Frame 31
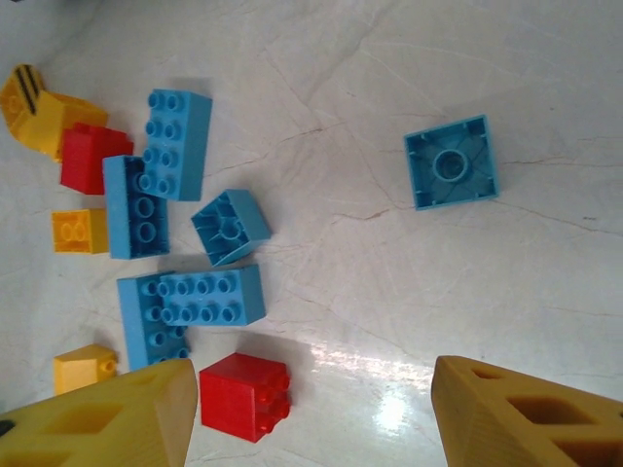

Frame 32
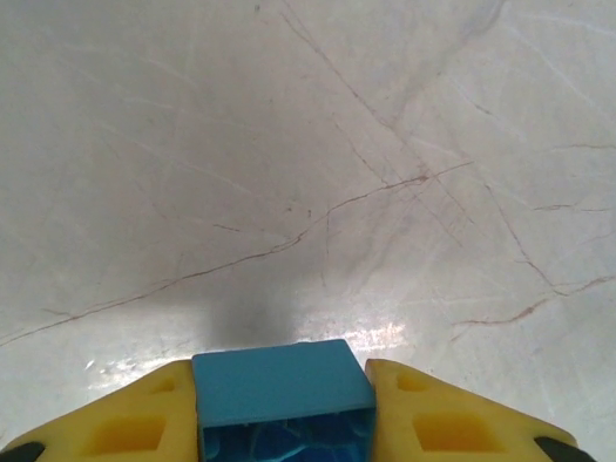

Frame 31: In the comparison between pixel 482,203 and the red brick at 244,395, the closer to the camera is pixel 482,203.
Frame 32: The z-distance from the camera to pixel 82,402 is 11.9 cm.
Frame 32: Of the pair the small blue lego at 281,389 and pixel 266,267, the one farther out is pixel 266,267.
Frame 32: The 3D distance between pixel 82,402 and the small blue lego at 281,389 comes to 6.8 cm.
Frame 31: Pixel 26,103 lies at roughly 29.2 cm from the camera.
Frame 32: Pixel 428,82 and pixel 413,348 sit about 7.3 cm from each other.
